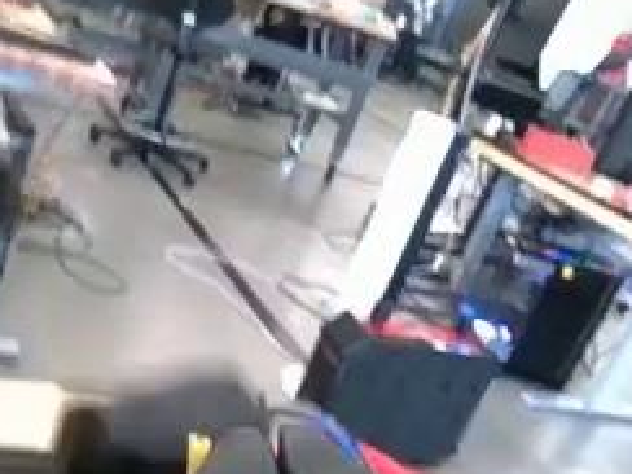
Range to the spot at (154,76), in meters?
4.683 m
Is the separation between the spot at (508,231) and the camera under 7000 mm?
yes
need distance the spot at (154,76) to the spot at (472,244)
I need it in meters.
2.039 m
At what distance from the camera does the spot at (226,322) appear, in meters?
3.085 m
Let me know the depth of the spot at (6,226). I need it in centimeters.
273.2 cm
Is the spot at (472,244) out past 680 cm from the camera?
no
